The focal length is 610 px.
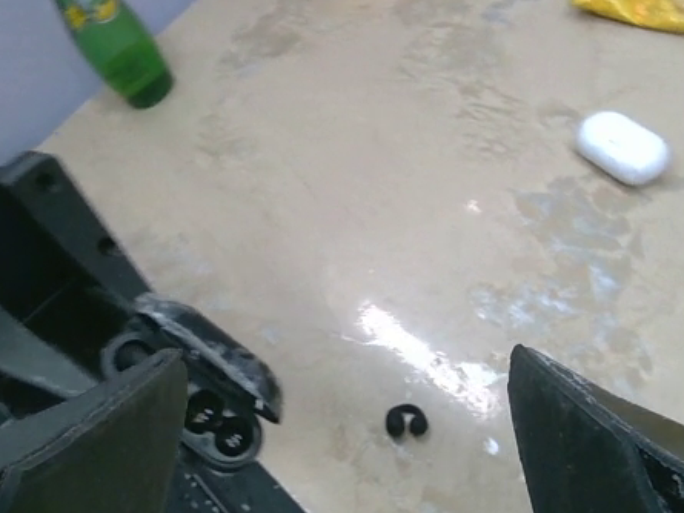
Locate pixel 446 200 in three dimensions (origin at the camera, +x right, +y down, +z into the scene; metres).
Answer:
(0.080, -0.043, 0.466)

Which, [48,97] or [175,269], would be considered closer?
[175,269]

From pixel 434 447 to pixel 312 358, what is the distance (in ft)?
0.36

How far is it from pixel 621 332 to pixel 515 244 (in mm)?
94

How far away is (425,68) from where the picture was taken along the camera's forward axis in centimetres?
54.7

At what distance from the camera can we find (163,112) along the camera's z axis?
635mm

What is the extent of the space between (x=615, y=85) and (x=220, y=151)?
1.131ft

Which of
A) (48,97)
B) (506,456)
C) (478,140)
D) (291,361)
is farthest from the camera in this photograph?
(48,97)

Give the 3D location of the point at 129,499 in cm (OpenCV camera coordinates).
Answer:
(-3.9, 4.5, 10.8)

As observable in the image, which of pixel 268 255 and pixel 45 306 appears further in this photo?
pixel 268 255

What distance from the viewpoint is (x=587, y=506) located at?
0.311 feet

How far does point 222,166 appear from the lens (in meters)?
0.56

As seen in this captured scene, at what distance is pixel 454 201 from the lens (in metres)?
0.46

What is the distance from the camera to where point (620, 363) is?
364mm

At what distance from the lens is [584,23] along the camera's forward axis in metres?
0.52

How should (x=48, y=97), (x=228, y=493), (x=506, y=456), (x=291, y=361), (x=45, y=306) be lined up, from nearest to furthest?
(x=45, y=306) → (x=506, y=456) → (x=228, y=493) → (x=291, y=361) → (x=48, y=97)

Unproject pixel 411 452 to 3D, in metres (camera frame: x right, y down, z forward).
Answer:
(0.044, 0.124, 0.376)

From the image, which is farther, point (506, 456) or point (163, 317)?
point (506, 456)

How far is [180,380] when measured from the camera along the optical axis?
141mm

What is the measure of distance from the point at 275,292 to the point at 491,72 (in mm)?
261

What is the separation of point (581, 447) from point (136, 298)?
17.9 centimetres

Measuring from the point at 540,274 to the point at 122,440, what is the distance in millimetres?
352

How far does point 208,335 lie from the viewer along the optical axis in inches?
8.26
